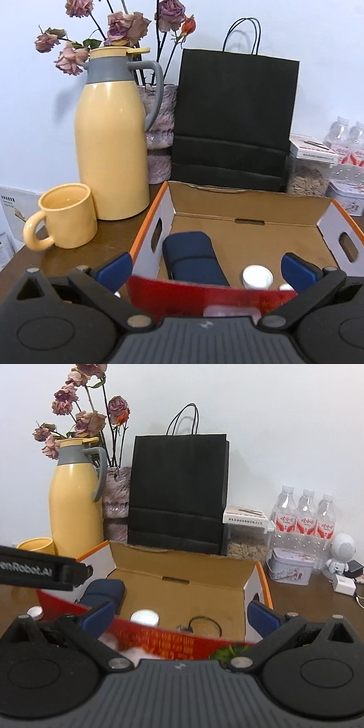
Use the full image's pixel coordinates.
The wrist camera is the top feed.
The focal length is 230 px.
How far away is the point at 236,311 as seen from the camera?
202 millimetres

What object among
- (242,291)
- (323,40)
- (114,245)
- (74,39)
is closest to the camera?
(242,291)

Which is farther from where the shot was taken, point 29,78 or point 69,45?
point 29,78

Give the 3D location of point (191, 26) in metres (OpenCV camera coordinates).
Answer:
(0.008, -0.256, 0.312)

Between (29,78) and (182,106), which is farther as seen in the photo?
(29,78)

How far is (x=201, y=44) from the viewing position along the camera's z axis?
506 mm

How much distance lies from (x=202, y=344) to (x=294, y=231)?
0.404m

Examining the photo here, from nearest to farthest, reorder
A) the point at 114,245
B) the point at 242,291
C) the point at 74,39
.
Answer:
the point at 242,291 < the point at 114,245 < the point at 74,39

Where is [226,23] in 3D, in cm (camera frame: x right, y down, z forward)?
(9.8, -40.6, 47.0)

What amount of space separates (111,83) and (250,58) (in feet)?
0.919

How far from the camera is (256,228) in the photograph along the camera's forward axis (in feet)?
1.318

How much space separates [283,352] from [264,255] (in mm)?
324

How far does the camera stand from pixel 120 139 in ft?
1.218

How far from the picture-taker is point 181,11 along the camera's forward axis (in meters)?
0.333

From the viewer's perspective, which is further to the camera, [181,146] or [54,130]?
[54,130]

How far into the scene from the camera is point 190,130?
0.498 m

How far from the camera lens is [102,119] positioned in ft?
1.150

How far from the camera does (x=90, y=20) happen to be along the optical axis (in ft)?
1.711

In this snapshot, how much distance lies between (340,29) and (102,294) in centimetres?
70.4

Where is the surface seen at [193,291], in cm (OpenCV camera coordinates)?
(0.9, 10.7, 20.5)

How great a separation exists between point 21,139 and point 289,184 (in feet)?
3.129

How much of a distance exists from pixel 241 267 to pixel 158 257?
124 mm

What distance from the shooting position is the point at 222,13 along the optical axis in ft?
1.513
